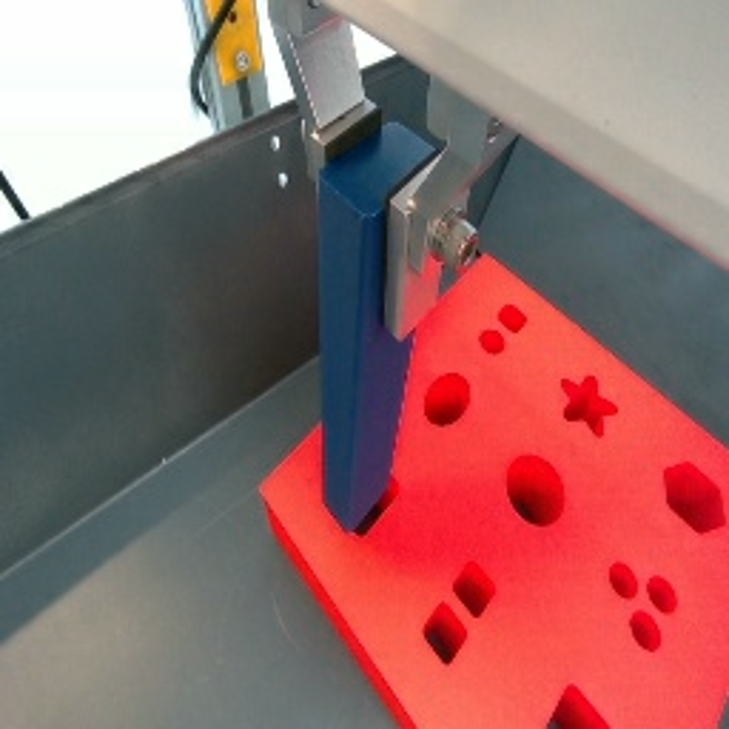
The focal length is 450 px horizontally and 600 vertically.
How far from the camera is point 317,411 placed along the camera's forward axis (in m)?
0.352

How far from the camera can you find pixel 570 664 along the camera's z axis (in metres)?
0.224

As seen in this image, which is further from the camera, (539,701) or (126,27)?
(126,27)

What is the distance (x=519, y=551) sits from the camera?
251 mm

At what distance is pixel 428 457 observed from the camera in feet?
0.915

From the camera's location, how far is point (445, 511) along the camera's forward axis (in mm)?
262

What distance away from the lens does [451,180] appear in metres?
0.107

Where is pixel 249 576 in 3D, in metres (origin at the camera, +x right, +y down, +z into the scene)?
(-0.071, 0.106, 0.293)

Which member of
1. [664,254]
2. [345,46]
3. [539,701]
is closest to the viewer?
[345,46]

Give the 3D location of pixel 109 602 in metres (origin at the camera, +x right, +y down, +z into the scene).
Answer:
(-0.160, 0.116, 0.286)

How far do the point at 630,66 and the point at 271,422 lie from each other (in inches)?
12.28

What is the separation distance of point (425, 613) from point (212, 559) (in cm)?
14.8

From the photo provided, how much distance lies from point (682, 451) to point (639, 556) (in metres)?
0.069

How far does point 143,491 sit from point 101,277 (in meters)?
0.122

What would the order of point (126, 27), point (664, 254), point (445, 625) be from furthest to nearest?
point (664, 254) → point (126, 27) → point (445, 625)

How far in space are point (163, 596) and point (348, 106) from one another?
0.264 meters

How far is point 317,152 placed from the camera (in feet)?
0.403

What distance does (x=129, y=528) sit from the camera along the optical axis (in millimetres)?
308

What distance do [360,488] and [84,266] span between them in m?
0.189

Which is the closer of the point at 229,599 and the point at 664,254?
the point at 229,599

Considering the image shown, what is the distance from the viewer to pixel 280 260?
12.92 inches

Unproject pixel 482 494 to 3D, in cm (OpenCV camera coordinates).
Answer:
(7.6, 5.9, 26.7)

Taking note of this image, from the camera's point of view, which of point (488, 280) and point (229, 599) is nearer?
point (229, 599)
